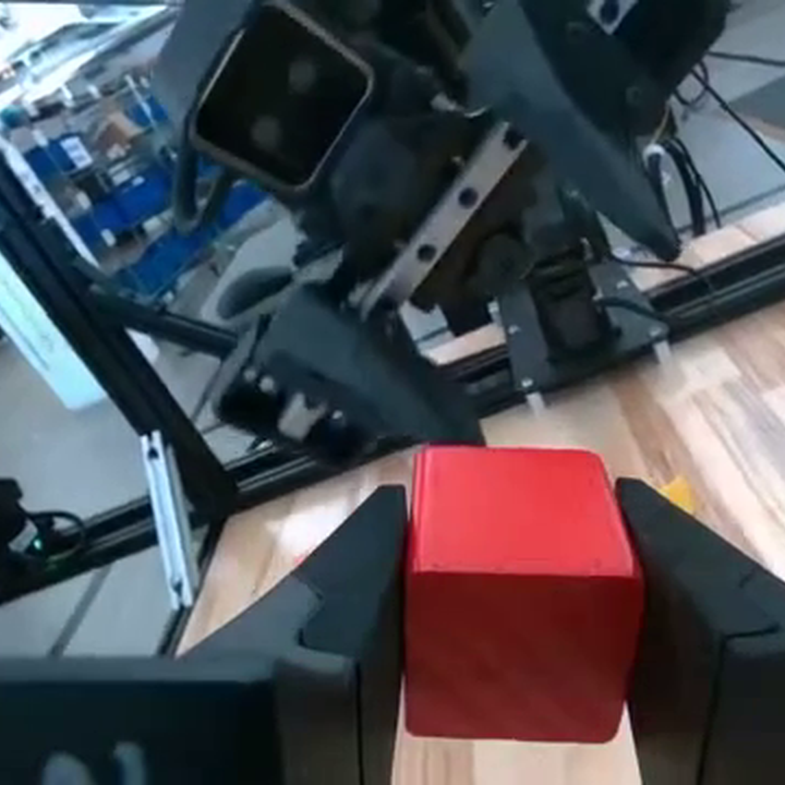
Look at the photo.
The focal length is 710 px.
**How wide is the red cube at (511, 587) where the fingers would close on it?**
Approx. 2.7 cm.

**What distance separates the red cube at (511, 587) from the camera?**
Approx. 7.9 cm.

